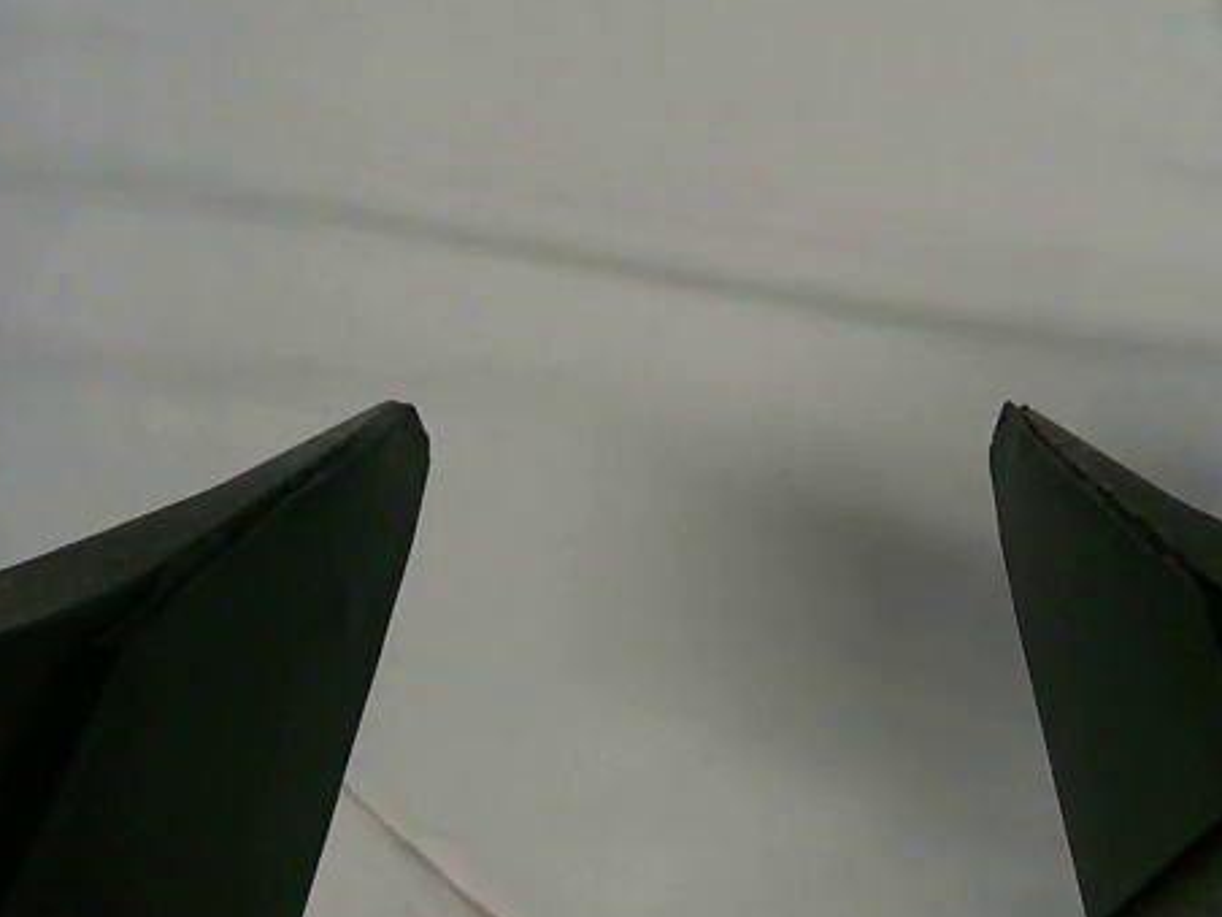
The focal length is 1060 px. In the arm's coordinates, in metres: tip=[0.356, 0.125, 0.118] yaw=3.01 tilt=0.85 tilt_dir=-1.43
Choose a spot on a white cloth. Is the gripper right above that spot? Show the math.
White cloth: at (647, 63)
Going straight down, the gripper lands at: (861, 348)
Offset right in the picture ≈ -0.054 m
Offset up in the picture ≈ 0.068 m
Picture right, in the arm's axes = (cos(yaw), sin(yaw)) = (cos(3.01), sin(3.01)) = (-0.991, 0.131)
Picture up, in the arm's axes = (-sin(yaw), cos(yaw)) = (-0.131, -0.991)
Move = offset right × picture right + offset up × picture up = -0.054 × (-0.991, 0.131) + 0.068 × (-0.131, -0.991) = (0.045, -0.074) m
Target = tip + move = (0.356, 0.125) + (0.045, -0.074) = (0.401, 0.051) m
Distance to move = √(0.045² + (-0.074)²) = 0.087 m
Lined up (within 0.02 m)? 0.087 ≥ 0.02, so no
